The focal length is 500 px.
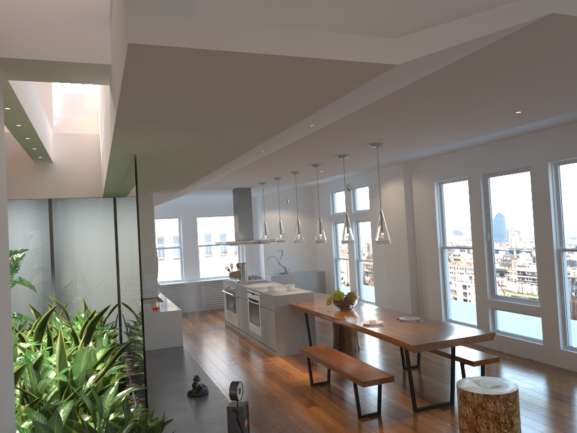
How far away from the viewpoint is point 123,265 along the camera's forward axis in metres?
5.06

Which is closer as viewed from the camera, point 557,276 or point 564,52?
point 564,52

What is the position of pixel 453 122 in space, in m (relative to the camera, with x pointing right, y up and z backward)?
(1.34, 0.77, -4.05)

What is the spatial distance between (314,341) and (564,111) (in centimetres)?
443

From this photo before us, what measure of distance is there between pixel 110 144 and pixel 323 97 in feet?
5.17

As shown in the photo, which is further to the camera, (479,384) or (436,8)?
(479,384)

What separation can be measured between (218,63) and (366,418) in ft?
12.4

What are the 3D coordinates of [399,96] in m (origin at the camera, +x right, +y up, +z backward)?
(0.70, 0.75, -3.15)

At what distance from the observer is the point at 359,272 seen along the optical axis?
33.0 feet

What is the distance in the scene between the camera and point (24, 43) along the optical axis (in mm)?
2303

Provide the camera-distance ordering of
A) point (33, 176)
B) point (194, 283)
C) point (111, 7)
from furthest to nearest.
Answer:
point (194, 283), point (33, 176), point (111, 7)

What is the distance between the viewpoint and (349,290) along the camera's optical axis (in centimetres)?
1050

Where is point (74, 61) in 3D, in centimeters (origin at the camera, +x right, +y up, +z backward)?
(-102, 74, -238)

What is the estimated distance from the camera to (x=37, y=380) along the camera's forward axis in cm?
319

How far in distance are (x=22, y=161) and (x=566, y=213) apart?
6449 mm

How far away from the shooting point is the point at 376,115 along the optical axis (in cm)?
365

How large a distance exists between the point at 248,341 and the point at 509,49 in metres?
6.38

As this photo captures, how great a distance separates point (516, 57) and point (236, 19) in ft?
5.18

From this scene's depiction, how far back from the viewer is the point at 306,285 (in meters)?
11.2

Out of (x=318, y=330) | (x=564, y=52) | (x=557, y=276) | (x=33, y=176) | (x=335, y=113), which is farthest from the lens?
(x=318, y=330)

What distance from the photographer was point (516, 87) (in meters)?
3.08

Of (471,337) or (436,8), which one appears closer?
(436,8)

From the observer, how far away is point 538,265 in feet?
19.3
